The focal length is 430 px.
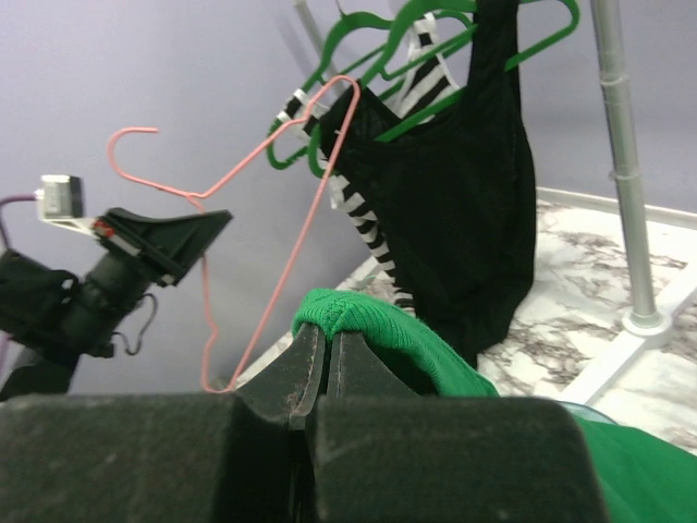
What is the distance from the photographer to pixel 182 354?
33.22 inches

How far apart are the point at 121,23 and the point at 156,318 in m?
0.491

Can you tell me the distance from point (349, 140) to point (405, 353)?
444 millimetres

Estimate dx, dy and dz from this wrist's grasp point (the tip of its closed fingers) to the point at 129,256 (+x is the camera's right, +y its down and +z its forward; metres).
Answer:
(-0.219, -0.027, 0.281)

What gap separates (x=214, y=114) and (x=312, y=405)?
76.7 cm

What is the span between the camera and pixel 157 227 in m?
0.443

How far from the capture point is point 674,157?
65.0 centimetres

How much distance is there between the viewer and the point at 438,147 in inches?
22.29

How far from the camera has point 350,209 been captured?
27.26 inches

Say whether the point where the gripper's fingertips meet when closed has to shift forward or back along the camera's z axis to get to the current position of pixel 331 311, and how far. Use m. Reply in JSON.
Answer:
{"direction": "back", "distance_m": 0.029}

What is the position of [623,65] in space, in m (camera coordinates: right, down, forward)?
(0.241, -0.175, 0.374)

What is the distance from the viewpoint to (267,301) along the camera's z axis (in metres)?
0.905

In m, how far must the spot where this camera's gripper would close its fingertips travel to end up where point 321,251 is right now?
0.793

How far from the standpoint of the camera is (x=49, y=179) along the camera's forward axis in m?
0.400

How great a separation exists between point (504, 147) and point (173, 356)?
702mm

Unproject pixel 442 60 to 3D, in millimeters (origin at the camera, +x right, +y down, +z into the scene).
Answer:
(149, -331, 693)

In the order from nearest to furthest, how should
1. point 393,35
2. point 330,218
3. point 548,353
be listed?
point 393,35
point 548,353
point 330,218

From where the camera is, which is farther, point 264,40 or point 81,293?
point 264,40

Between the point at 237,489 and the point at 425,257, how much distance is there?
60.5cm

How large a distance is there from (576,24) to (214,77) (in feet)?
1.845

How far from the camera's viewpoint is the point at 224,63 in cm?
73.0

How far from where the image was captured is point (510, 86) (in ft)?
1.874

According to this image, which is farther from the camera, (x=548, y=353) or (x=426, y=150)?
(x=548, y=353)

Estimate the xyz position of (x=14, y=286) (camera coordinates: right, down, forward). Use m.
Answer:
(-0.311, 0.020, 0.390)

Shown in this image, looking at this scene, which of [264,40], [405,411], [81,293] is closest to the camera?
[405,411]

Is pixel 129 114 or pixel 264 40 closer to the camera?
pixel 129 114

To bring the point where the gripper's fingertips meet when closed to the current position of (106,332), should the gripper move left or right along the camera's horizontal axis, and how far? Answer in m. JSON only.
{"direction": "left", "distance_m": 0.253}
